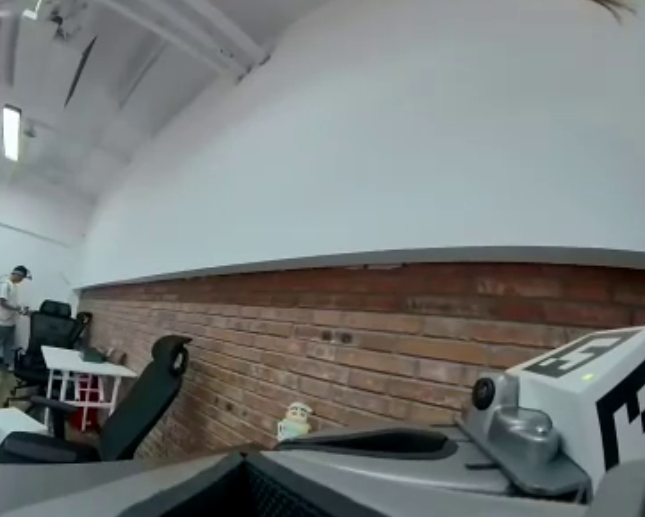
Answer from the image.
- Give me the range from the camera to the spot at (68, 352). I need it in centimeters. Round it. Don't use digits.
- one hundred forty-four centimetres
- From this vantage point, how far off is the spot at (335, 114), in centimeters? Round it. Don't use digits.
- one hundred six centimetres
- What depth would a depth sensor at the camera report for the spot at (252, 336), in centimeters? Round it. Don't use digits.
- one hundred four centimetres
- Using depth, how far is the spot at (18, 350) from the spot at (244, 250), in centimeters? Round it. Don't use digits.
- two hundred sixty-seven centimetres
